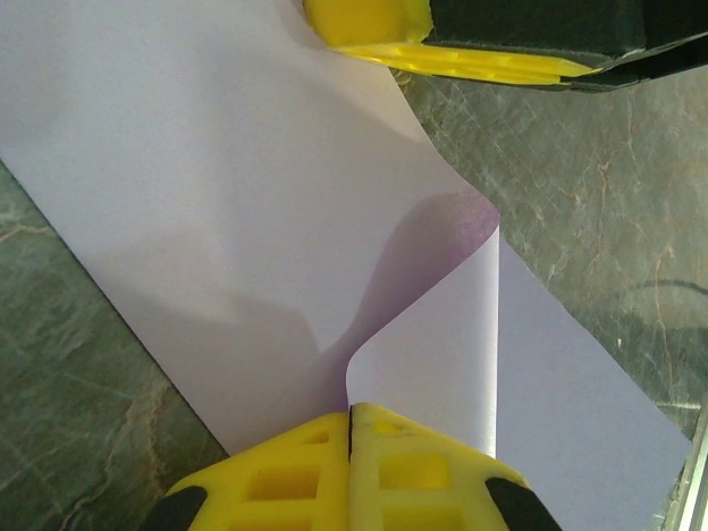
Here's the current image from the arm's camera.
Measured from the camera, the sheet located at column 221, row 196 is 9 centimeters away.
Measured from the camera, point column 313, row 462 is 7 centimeters away.
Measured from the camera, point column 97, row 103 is 8 centimeters away.
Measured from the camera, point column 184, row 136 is 9 centimeters away.
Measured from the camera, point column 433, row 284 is 13 centimeters away.
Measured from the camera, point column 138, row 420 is 8 centimeters away.
